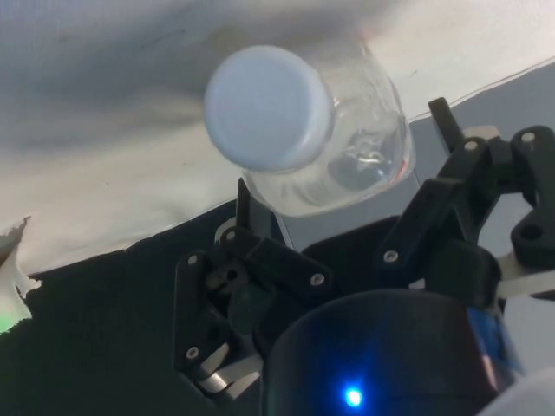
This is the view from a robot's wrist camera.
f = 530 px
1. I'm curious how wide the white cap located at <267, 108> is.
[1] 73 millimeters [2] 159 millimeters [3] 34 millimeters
[3]
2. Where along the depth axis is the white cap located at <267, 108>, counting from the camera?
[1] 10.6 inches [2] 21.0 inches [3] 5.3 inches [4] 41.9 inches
[3]
